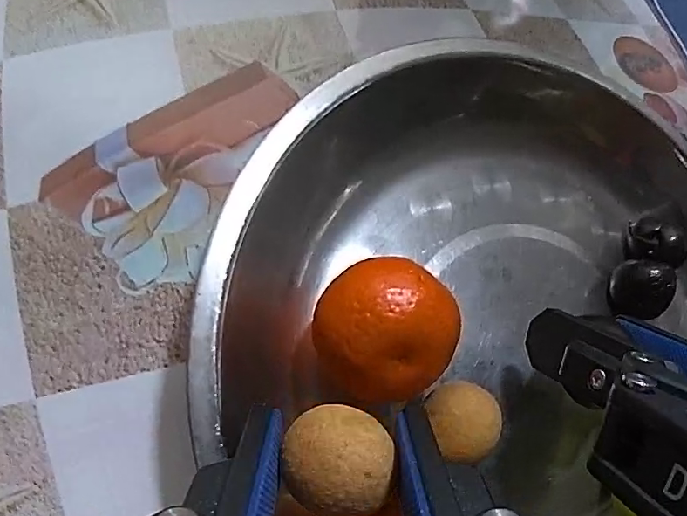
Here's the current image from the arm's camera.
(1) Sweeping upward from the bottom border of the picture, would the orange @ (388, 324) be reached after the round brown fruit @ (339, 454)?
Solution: yes
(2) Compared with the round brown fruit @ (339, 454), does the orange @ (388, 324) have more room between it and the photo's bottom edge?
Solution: yes
